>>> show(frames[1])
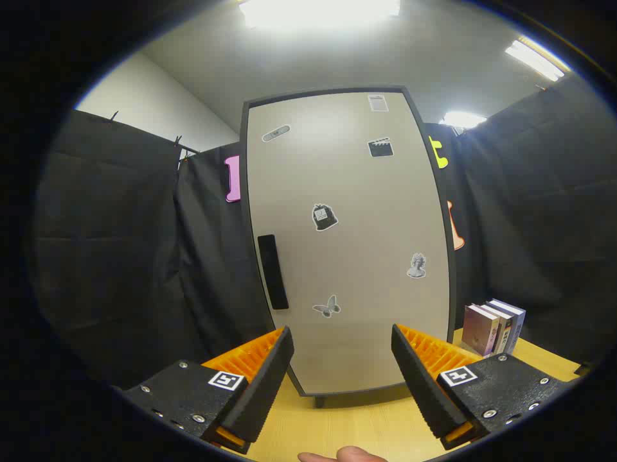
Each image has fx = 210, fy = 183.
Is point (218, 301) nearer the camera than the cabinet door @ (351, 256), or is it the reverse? cabinet door @ (351, 256)
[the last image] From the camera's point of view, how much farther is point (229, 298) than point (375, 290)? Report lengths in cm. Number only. 61.3
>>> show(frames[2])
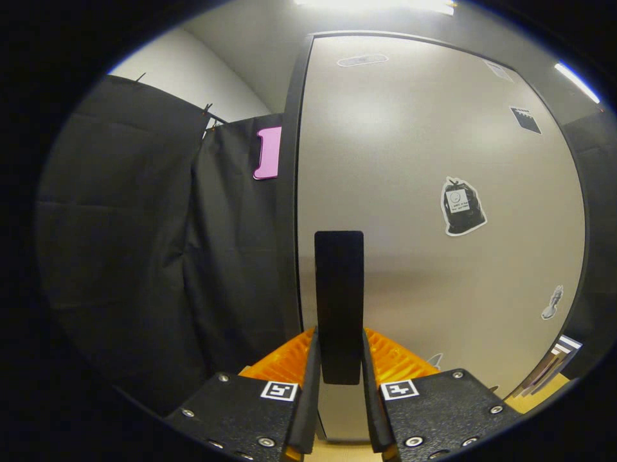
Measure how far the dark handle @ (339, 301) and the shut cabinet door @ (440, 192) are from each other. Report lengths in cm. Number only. 11.5
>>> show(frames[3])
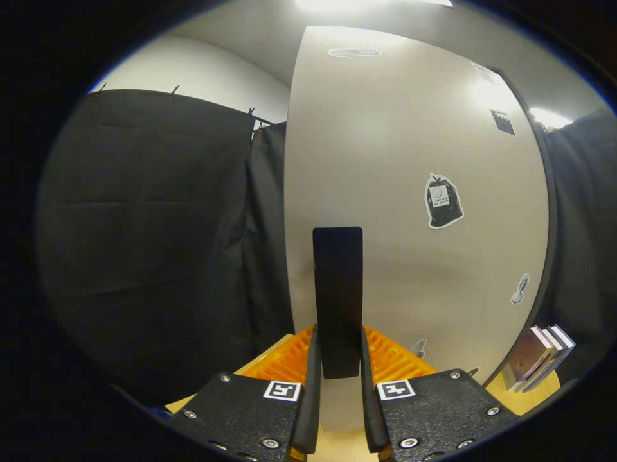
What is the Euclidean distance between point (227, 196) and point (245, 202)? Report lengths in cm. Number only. 10.7
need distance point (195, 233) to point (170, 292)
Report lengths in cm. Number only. 32.7
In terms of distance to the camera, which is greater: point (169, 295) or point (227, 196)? point (227, 196)
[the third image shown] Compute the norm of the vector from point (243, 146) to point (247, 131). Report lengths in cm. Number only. 13.4
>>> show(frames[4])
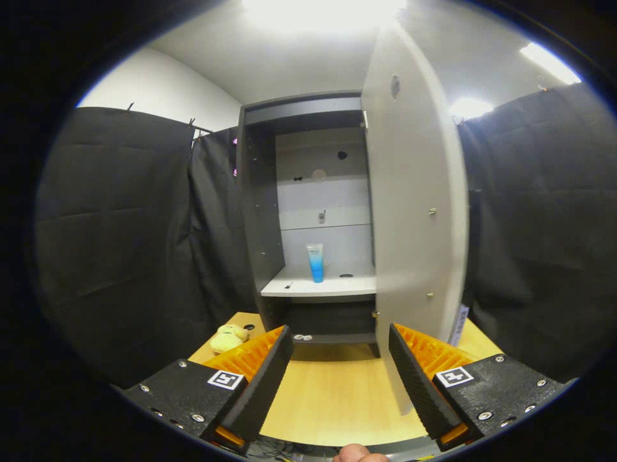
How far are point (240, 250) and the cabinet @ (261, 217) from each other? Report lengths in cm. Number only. 54.3
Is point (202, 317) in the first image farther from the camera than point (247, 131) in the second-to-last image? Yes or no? No
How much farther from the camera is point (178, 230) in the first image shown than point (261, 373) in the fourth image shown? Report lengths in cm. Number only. 90.3
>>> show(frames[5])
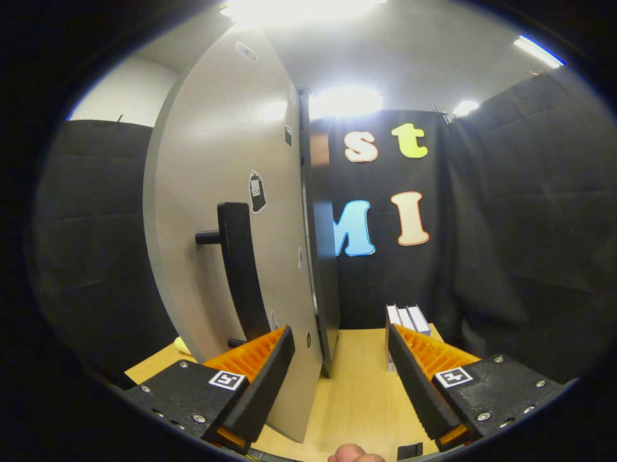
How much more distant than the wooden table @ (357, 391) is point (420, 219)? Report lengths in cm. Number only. 47.0
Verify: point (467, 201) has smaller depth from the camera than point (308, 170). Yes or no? No
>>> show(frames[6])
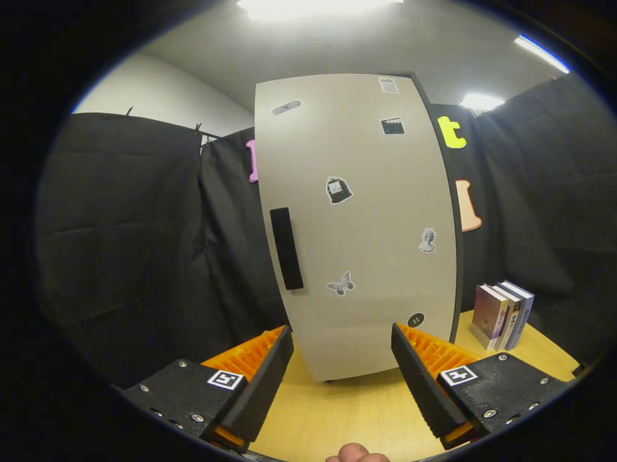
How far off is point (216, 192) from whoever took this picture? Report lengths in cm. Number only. 110.2
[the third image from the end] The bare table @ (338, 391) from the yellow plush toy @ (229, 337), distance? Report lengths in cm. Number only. 45.1
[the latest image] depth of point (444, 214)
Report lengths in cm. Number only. 29.3
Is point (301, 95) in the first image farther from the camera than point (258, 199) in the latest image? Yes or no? No
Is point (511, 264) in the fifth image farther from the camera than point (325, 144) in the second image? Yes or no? Yes
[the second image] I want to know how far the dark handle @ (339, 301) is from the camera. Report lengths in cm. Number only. 11.7
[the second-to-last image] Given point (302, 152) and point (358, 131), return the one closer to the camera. point (302, 152)
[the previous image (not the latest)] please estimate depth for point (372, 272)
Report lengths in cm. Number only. 95.5
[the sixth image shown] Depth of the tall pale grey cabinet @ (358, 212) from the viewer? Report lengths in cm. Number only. 30.5
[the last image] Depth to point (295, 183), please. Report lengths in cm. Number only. 30.8
